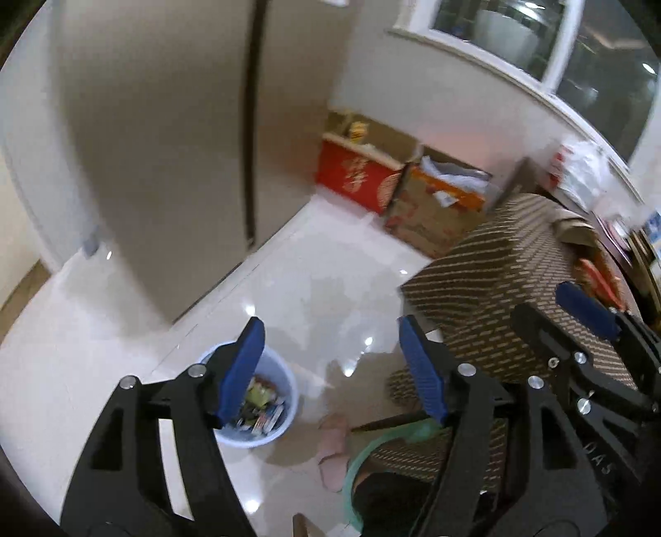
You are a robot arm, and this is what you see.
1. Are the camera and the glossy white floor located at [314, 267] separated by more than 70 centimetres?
Yes.
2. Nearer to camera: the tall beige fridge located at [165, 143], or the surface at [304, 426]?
The tall beige fridge located at [165, 143].
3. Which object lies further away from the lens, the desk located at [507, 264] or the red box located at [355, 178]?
The red box.
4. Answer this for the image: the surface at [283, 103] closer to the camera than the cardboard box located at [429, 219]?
Yes.
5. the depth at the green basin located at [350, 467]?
Roughly 482 millimetres.
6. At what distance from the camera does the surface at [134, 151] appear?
Roughly 351 millimetres.
